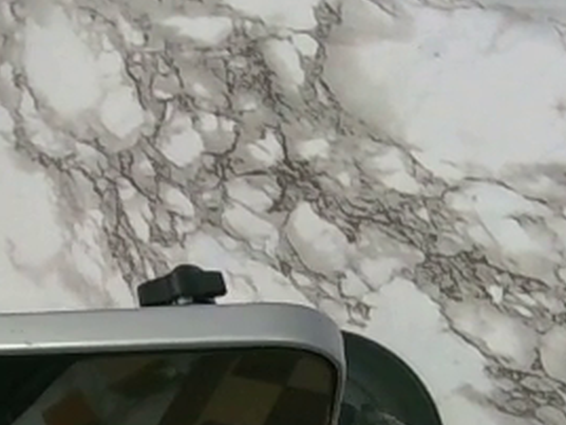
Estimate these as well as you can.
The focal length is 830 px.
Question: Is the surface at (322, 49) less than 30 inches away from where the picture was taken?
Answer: yes

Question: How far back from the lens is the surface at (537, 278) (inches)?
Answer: Maybe 14.8 inches.

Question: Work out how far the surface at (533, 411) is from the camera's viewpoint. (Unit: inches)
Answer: Maybe 13.8 inches.

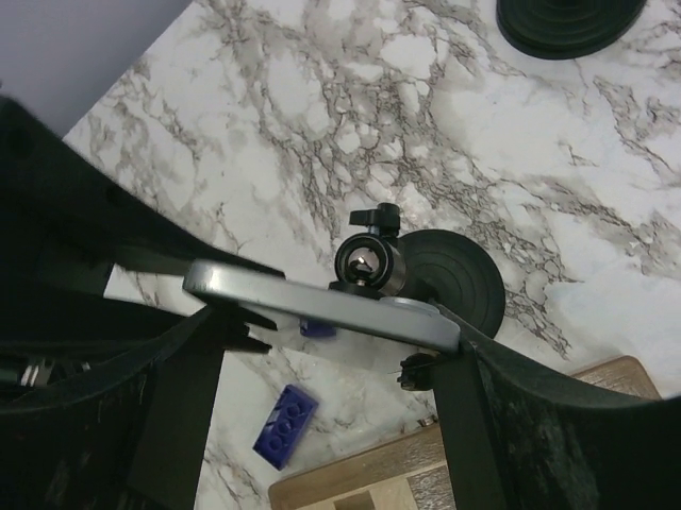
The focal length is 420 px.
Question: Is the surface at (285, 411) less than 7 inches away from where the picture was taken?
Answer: no

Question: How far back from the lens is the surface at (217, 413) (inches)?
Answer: Maybe 15.3 inches.

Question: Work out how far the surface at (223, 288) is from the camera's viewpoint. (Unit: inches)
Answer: Maybe 4.7 inches.

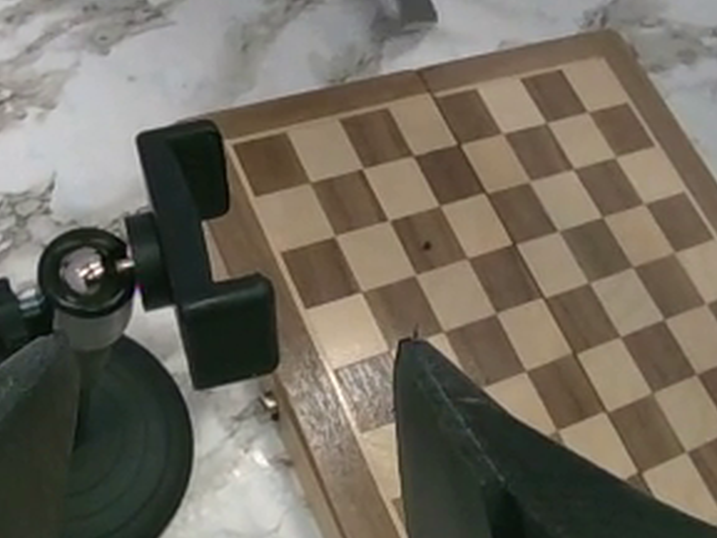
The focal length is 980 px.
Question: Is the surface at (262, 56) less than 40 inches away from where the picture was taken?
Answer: yes

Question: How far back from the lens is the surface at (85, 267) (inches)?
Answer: Maybe 10.1 inches.

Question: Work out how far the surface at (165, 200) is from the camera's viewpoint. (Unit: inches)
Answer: Maybe 10.3 inches.

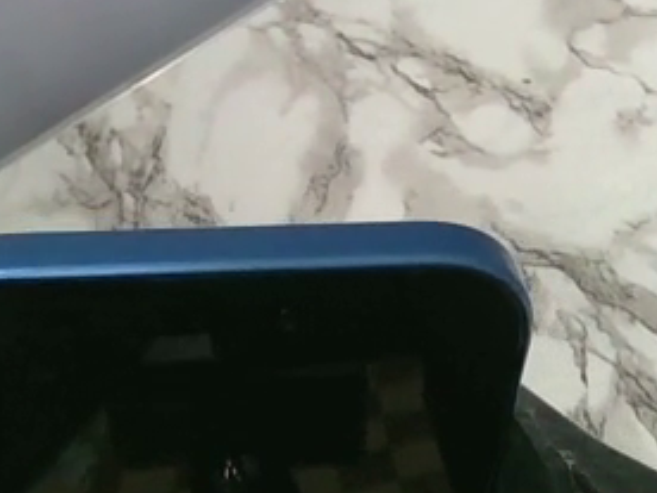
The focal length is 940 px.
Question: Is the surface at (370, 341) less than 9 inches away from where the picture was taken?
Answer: yes

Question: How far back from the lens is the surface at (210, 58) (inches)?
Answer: Maybe 20.5 inches.

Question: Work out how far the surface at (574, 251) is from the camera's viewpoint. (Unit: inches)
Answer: Maybe 15.8 inches.

